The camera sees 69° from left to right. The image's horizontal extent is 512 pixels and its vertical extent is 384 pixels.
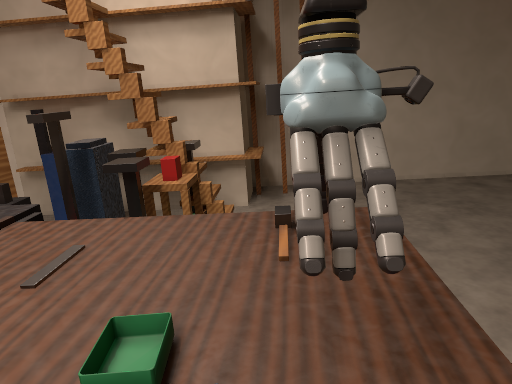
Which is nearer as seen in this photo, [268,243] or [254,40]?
[268,243]

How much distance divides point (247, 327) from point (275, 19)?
421.2 centimetres

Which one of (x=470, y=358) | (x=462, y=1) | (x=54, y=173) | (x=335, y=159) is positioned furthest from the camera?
(x=462, y=1)

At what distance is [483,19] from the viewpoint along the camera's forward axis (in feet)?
14.942

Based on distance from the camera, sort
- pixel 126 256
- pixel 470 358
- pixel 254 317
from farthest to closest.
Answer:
pixel 126 256 → pixel 254 317 → pixel 470 358

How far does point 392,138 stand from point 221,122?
2.383m

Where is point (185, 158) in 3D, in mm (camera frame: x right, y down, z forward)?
(-607, -289, 3184)

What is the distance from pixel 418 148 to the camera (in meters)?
5.025

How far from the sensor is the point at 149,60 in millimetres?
4084

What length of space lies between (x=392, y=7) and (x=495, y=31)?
1.310 m

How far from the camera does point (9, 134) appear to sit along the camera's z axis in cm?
452.6

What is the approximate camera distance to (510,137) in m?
4.906

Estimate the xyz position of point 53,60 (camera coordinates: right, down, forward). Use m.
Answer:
(-2.276, -1.478, 4.153)

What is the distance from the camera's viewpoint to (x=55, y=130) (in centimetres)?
275.0

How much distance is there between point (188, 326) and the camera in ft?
2.697

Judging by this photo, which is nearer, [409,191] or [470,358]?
[470,358]

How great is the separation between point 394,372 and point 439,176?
5.039m

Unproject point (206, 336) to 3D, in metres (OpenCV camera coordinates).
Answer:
(-0.105, 0.307, 0.784)

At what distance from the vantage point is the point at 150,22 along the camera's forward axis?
3.977 metres

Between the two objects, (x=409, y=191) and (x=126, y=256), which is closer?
(x=126, y=256)

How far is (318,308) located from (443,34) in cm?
491.2

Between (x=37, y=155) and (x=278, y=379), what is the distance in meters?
4.727

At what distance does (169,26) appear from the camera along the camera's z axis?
3.975m
